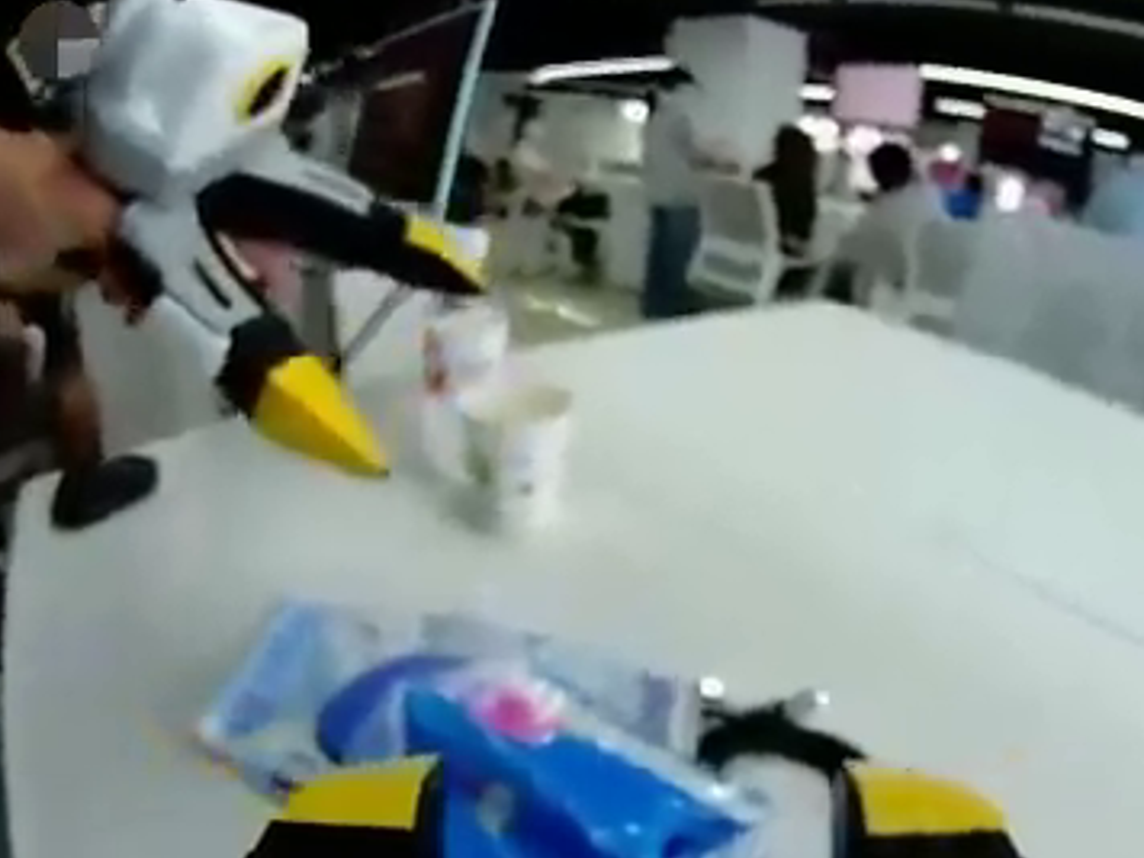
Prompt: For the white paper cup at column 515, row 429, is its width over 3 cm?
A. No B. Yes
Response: B

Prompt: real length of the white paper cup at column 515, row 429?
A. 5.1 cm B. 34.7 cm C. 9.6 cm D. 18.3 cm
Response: C

